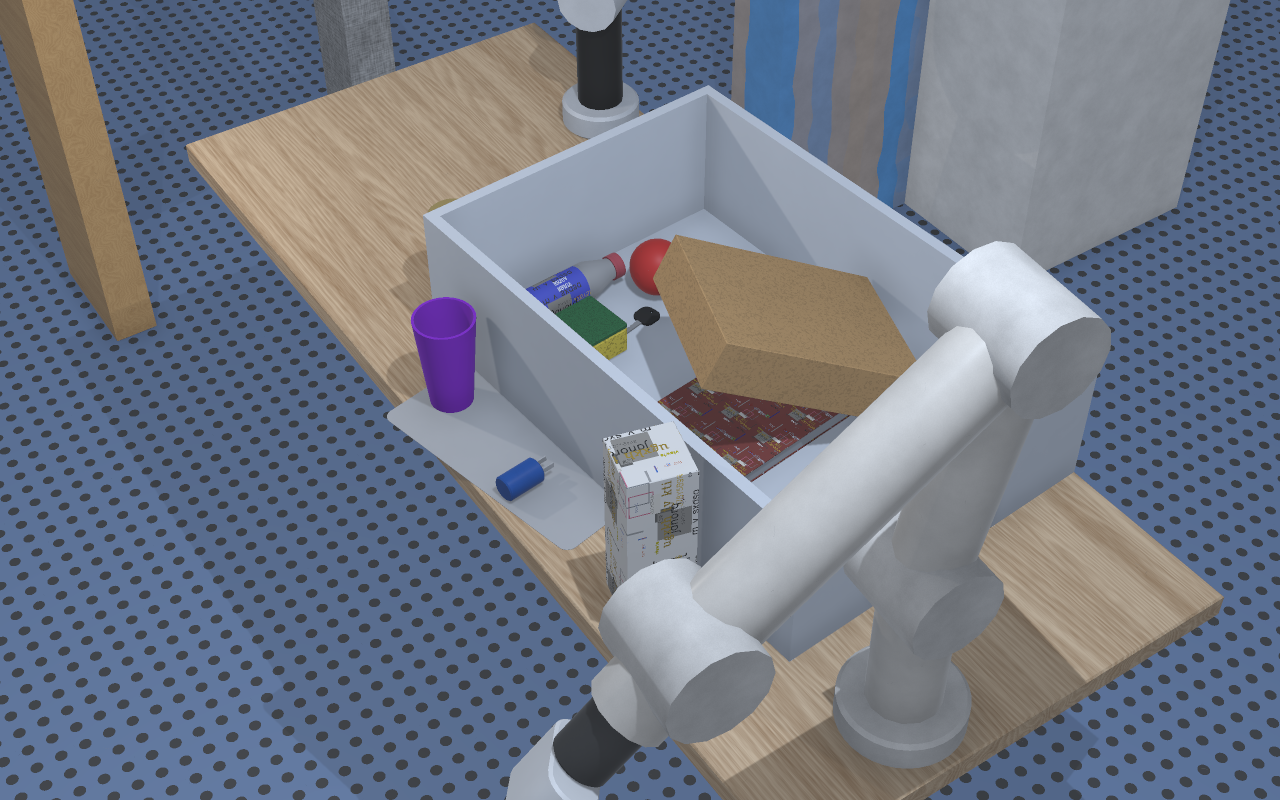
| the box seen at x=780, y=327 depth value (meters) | 1.8 |
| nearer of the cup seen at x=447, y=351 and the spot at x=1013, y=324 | spot at x=1013, y=324 |
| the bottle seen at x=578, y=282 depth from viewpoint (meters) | 2.0 |
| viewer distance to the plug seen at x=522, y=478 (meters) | 1.8 |
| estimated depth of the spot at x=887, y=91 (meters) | 3.3 |
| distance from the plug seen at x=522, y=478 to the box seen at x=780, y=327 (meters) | 0.3 |
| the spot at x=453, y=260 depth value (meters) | 1.9 |
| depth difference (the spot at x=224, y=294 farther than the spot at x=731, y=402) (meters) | 1.5 |
